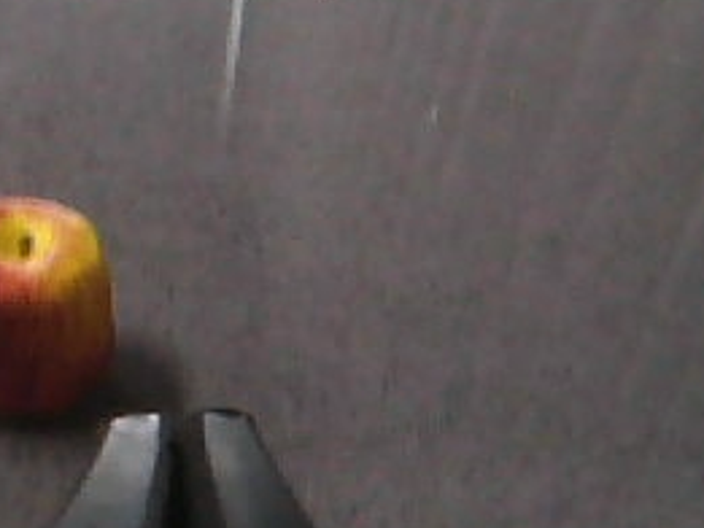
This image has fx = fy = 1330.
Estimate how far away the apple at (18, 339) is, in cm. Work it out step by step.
True size: about 7.7 cm
Endpoints: (18, 198), (18, 416)
Size in the image = 416 - 198 = 218 px
Depth = focal length * true size / size in the image = 1330 * 7.7 / 218 = 47.0 cm
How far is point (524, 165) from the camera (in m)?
0.689
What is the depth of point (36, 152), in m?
0.648
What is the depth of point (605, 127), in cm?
73.7
